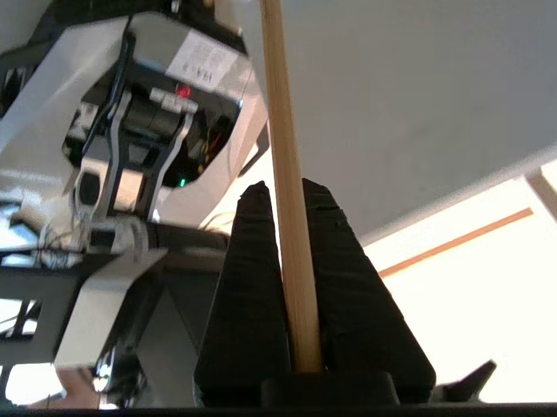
(1) Does the gap between the lens and the point at (112, 311) exceed 68 cm?
A. Yes
B. No
Solution: B
(2) Tell me how far into the scene the point at (37, 336) sits, measured from the camera.
A. 21.9 cm
B. 39.4 cm
C. 12.2 cm
D. 70.7 cm
Solution: B
(3) Hey, which is nearer the camera, the point at (516, 252) or the point at (415, 91)?
A. the point at (516, 252)
B. the point at (415, 91)
Solution: B
(4) How far away does the point at (159, 187) sit from the point where this was shot?
A. 189.7 cm
B. 87.5 cm
C. 410.9 cm
Solution: B
(5) Say how far the point at (454, 348) is from the point at (415, 91).
A. 252.1 cm
B. 419.2 cm
Solution: A
